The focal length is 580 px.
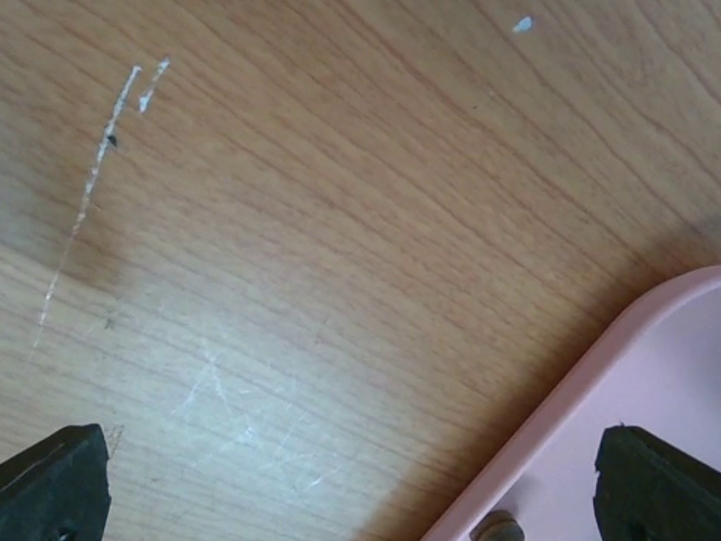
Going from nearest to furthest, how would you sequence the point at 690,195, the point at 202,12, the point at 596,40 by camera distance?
the point at 202,12 < the point at 596,40 < the point at 690,195

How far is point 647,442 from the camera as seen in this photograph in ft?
0.275

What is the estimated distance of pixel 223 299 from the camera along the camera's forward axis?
0.407ft

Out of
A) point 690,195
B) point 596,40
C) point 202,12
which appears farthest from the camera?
point 690,195

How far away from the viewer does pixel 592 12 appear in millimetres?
120

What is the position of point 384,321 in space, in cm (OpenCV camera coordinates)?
(0.6, 1.2, 13.9)

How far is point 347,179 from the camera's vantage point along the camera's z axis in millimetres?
120

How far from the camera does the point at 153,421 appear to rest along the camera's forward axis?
5.21 inches

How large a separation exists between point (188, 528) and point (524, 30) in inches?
5.61

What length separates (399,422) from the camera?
155mm

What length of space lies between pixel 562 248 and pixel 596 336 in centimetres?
3.3

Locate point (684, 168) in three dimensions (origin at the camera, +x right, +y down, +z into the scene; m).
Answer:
(0.081, -0.026, 0.146)

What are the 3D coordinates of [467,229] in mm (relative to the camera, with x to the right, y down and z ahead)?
(25, -9, 134)

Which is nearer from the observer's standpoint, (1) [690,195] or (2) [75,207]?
(2) [75,207]

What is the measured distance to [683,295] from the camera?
0.146 meters

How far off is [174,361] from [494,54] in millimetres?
94

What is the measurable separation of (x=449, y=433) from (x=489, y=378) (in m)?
0.020

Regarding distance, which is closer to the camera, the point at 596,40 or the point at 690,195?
the point at 596,40

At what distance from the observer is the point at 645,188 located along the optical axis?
145 mm

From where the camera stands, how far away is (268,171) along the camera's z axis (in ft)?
0.376

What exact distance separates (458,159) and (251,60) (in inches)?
1.91

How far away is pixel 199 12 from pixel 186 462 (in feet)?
0.332
